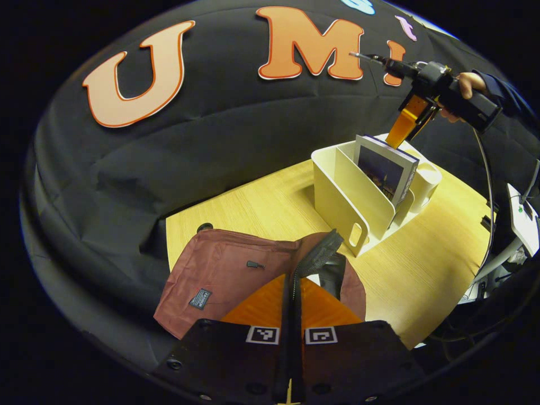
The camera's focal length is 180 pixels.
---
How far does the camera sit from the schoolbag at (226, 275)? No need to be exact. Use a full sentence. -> From the lens, the schoolbag at (226, 275) is about 32 centimetres away.
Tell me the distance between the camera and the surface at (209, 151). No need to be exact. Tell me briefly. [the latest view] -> The surface at (209, 151) is at a depth of 48 centimetres.
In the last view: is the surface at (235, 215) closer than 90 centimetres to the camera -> yes
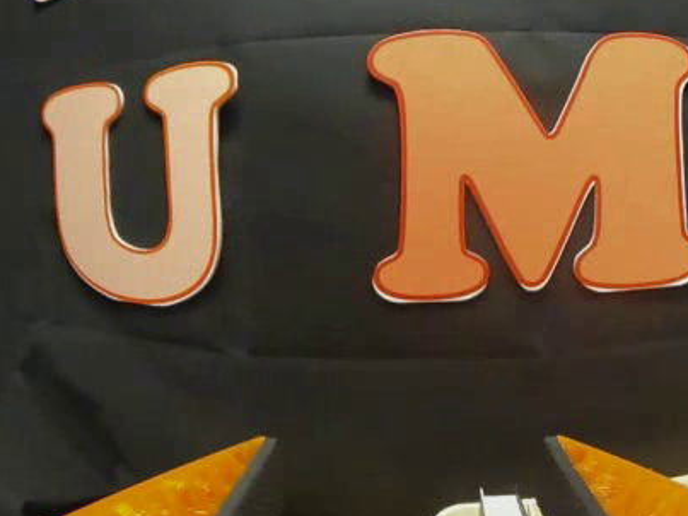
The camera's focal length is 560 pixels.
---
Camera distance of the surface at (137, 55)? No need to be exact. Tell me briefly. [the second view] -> The camera depth at the surface at (137, 55) is 50 centimetres.
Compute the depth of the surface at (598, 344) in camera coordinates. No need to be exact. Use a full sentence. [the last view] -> From where the picture was taken, the surface at (598, 344) is about 46 centimetres away.
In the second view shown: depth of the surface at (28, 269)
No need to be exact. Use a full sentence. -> Measured from the camera, the surface at (28, 269) is 55 centimetres away.
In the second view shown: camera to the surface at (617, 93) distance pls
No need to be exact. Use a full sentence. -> Measured from the camera, the surface at (617, 93) is 41 centimetres away.
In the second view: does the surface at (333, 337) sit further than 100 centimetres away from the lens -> no
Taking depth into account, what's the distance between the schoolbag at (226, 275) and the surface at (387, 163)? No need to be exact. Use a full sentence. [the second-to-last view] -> Measured point to point, the schoolbag at (226, 275) and the surface at (387, 163) are 42 centimetres apart.
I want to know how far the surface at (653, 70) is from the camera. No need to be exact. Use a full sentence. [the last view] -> Along the camera's viewing axis, the surface at (653, 70) is 41 centimetres out.
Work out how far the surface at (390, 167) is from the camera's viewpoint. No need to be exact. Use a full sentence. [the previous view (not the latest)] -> The picture puts the surface at (390, 167) at a depth of 32 centimetres.
